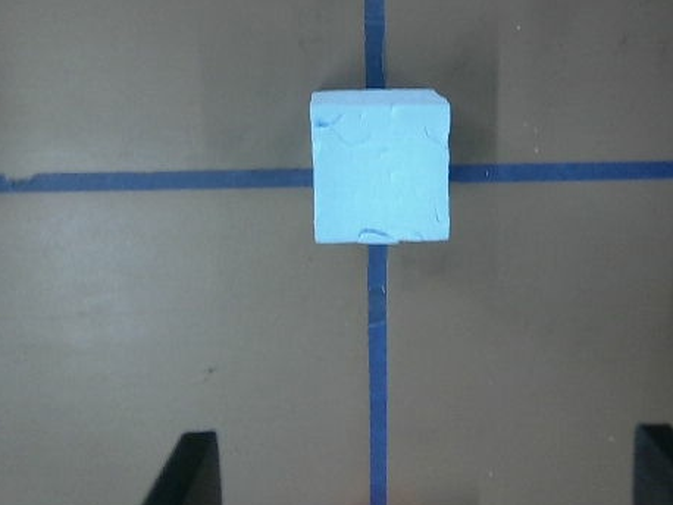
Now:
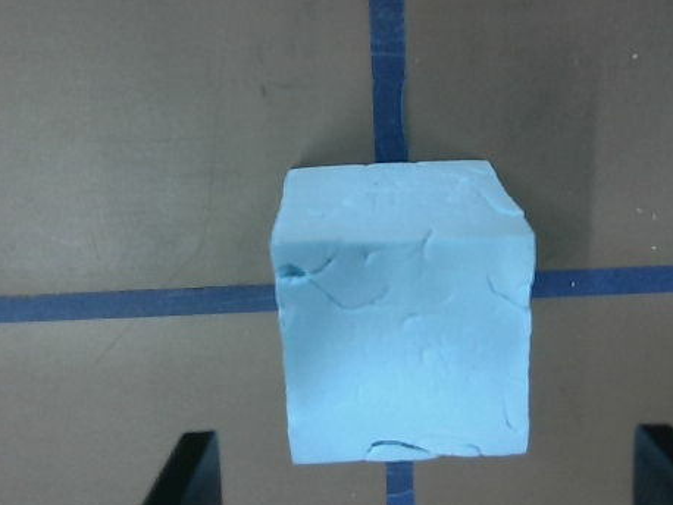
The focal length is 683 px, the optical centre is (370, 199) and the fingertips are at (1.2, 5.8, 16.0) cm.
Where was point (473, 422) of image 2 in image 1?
[418, 217]
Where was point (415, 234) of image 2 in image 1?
[387, 105]
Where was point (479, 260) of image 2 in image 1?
[421, 118]
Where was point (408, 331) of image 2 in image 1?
[382, 160]
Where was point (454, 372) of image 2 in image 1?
[407, 186]
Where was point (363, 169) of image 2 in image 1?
[359, 91]
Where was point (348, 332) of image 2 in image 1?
[350, 160]
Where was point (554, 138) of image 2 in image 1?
[472, 77]
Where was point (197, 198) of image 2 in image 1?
[256, 110]
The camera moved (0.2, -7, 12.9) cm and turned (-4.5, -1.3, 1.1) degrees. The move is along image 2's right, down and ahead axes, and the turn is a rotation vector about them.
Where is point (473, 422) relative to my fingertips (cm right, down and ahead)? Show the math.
In image 1: (418, 217)
Lens distortion: small
With the camera's turn undone = (418, 217) rotated by (4.5, 1.3, -1.1) degrees = (433, 162)
Shift in y = 162 − 422 = -260 px
Pixels from centre = 162 − 199 = -37 px
Depth = (focal length × move down − pixels from centre × move ahead) / shift = (683 × (-7) − (-37) × 12.9) / (-260) = (-4781 − (-477.3)) / (-260) = -4303.7 / (-260) = 16.6 cm
Right of the camera = (x − centre x) × depth / focal length = (473 − 370) × 16.6 / 683 = 2.5 cm
Down from the camera = (y − centre y) × depth / focal length = (422 − 199) × 16.6 / 683 = 5.4 cm
From the fingertips = (right, down, depth) − fingertips = (2.5, 5.4, 16.6) − (1.2, 5.8, 16.0) = (1.3, -0.4, 0.6) cm
Between the fingers? maybe
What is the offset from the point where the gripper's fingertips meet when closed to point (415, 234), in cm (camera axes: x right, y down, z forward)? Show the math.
In image 1: (387, 105)
Lens distortion: small
With the camera's turn undone = (387, 105) rotated by (4.5, 1.3, -1.1) degrees = (401, 49)
Shift in y = 49 − 234 = -185 px
Pixels from centre = 49 − 199 = -150 px
Depth = (focal length × move down − pixels from centre × move ahead) / shift = (683 × (-7) − (-150) × 12.9) / (-185) = (-4781 − (-1935)) / (-185) = -2846 / (-185) = 15.4 cm
Right of the camera = (x − centre x) × depth / focal length = (415 − 370) × 15.4 / 683 = 1.0 cm
Down from the camera = (y − centre y) × depth / focal length = (234 − 199) × 15.4 / 683 = 0.8 cm
From the fingertips = (right, down, depth) − fingertips = (1.0, 0.8, 15.4) − (1.2, 5.8, 16.0) = (-0.2, -5.0, -0.6) cm
Between the fingers? no
